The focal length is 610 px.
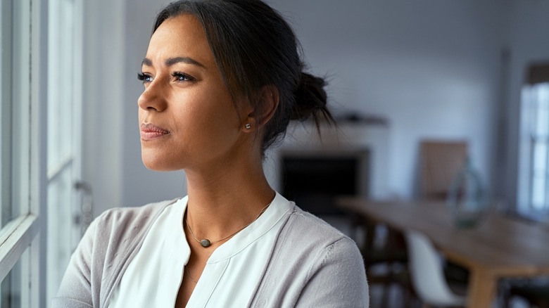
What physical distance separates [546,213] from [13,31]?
6.53m

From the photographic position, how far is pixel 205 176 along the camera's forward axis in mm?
1154

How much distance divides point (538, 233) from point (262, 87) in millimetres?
3027

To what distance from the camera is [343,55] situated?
692cm

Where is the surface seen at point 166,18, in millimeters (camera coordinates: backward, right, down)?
(-1137, -203, -254)

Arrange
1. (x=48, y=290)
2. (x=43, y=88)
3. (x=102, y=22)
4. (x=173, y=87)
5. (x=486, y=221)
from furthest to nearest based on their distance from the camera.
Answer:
(x=486, y=221) > (x=102, y=22) > (x=48, y=290) > (x=43, y=88) > (x=173, y=87)

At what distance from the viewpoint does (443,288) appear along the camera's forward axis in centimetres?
327

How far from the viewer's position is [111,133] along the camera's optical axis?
227 cm

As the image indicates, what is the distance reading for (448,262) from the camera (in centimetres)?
400

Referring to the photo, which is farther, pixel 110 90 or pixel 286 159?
pixel 286 159

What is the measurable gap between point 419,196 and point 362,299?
6.39 metres

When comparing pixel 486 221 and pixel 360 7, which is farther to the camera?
pixel 360 7

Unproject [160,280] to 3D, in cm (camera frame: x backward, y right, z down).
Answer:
(-114, -22, 24)

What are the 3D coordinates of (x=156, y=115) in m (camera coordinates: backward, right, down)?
(-1.05, -0.20, -0.07)

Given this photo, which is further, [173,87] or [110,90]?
[110,90]

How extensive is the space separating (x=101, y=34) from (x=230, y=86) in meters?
1.33

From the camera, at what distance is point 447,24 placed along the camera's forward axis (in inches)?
286

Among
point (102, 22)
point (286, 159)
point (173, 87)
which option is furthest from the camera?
point (286, 159)

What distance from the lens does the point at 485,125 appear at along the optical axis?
7523mm

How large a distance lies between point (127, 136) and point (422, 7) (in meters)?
5.66

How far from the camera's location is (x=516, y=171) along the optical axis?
7.14 metres

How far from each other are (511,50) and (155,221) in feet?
22.9

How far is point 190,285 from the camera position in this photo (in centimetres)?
113
